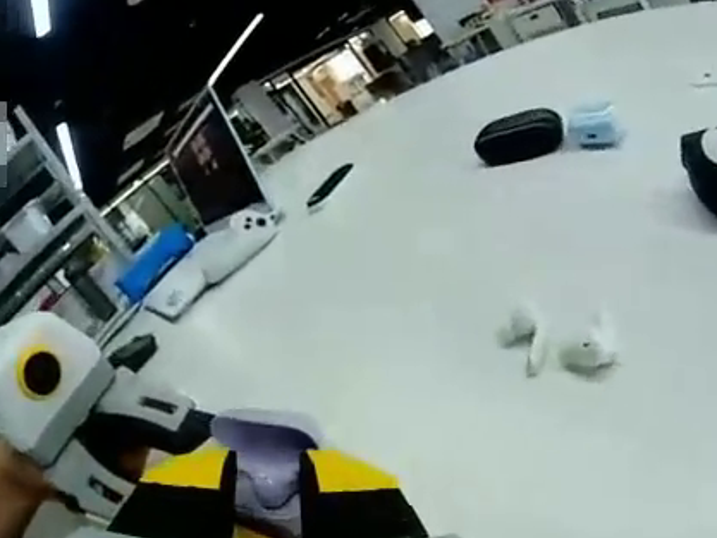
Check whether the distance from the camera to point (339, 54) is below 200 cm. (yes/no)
No.
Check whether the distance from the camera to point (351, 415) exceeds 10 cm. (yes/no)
Yes.
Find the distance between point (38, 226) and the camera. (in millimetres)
1409 mm.
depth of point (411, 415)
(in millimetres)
155 mm.
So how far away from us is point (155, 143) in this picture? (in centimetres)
498.2 cm.
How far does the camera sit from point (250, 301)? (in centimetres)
37.1 cm.
